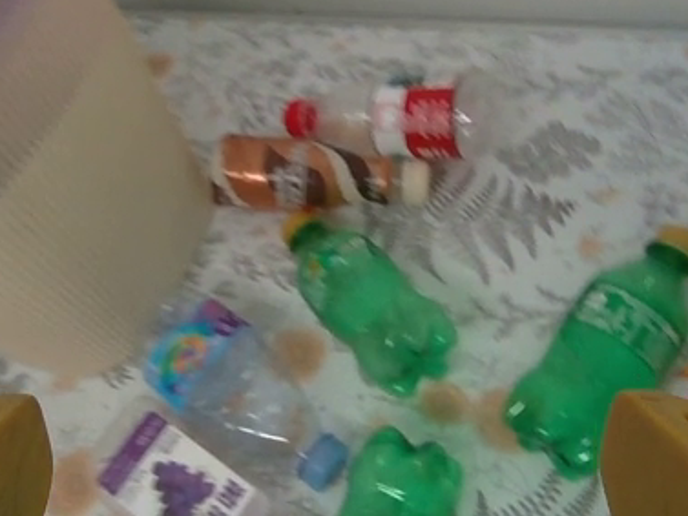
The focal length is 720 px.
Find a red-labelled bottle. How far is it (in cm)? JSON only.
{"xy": [431, 119], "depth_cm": 51.0}
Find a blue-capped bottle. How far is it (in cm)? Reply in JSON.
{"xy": [212, 369], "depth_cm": 45.6}
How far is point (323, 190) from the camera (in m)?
0.53
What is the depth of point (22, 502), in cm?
8.8
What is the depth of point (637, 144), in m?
0.52
